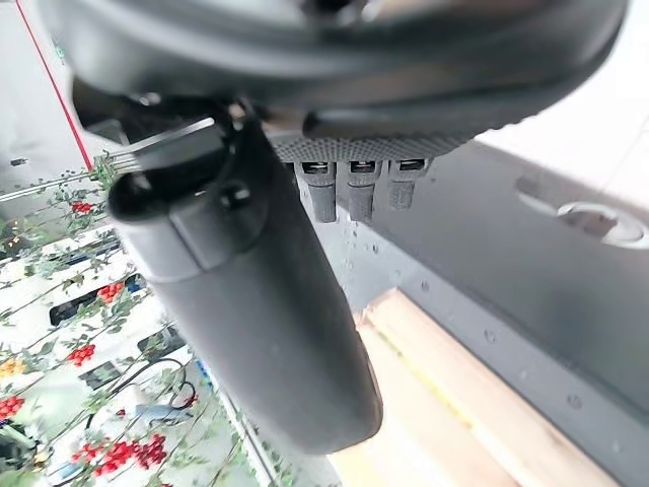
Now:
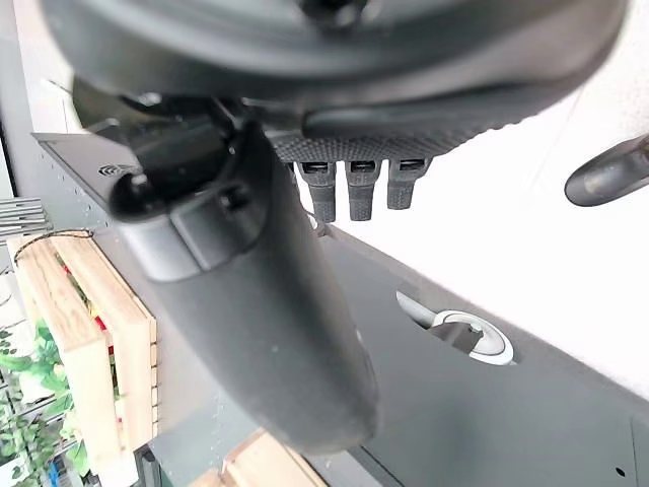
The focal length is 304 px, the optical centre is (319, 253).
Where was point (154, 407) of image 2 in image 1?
hidden
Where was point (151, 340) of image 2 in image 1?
hidden
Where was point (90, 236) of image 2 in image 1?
hidden
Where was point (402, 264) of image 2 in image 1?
[520, 155]
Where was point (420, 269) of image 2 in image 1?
[543, 158]
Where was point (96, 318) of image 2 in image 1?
hidden
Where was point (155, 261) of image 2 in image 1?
on the gripper
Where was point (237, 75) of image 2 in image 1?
on the gripper
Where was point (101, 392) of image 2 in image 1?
hidden
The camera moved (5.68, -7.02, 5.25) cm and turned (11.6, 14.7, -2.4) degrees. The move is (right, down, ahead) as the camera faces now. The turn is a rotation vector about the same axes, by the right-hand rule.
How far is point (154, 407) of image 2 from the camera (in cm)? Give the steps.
Same point in image 1: hidden, so can't triangulate
Estimated depth ~ 65.3 cm
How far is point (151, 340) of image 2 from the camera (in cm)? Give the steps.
Same point in image 1: hidden, so can't triangulate
Estimated depth ~ 57.3 cm
